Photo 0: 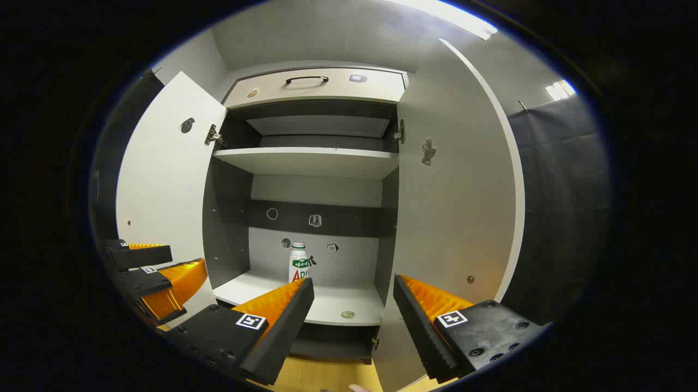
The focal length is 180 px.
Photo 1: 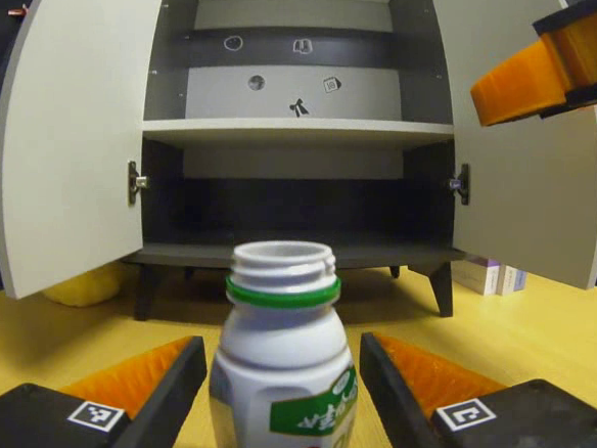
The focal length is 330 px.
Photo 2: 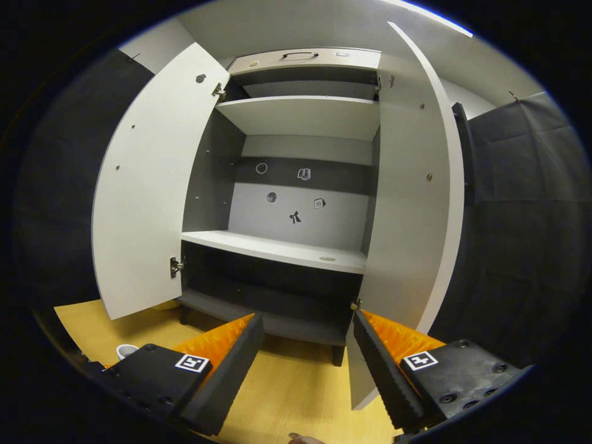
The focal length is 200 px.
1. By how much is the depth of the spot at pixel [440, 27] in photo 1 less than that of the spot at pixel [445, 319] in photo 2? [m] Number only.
0.264
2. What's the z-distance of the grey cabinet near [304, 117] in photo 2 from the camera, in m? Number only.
0.528
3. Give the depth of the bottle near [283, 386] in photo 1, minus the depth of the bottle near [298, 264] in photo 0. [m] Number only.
-0.334
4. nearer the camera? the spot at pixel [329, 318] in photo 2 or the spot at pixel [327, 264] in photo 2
spot at pixel [327, 264] in photo 2
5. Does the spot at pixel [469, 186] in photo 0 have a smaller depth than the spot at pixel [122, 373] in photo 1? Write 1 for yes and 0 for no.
0
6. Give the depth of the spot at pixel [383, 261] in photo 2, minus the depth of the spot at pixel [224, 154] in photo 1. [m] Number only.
-0.389
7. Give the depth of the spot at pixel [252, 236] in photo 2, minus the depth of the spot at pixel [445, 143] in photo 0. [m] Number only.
0.486
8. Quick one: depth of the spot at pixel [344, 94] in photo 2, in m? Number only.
0.551
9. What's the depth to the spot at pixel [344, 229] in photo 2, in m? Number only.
0.637
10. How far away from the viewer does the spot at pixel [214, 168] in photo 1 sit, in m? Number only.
0.669
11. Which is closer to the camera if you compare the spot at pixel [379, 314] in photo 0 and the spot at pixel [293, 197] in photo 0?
spot at pixel [379, 314] in photo 0
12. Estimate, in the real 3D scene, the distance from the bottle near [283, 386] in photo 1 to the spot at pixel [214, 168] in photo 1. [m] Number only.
0.625
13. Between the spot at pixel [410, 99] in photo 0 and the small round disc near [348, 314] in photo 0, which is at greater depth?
small round disc near [348, 314] in photo 0
